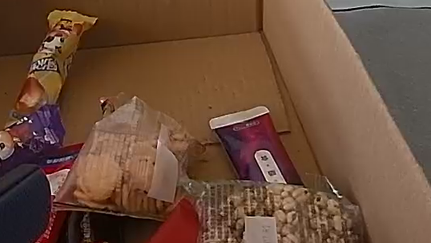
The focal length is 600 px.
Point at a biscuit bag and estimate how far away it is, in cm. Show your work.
Pixel: (128, 155)
Opposite edges: (86, 140), (176, 196)
Span in the image = √((176 − 86)² + (196 − 140)²) = 106 px
True span ≈ 5.8 cm
Distance from the camera = focal length × true span / span in the image = 600 × 5.8 / 106 = 32.8 cm
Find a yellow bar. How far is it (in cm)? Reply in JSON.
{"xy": [56, 56], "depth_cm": 42.8}
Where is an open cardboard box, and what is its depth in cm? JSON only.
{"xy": [331, 56], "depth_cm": 32.0}
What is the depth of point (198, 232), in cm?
29.9
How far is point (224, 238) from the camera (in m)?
0.269
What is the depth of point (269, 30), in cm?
48.1
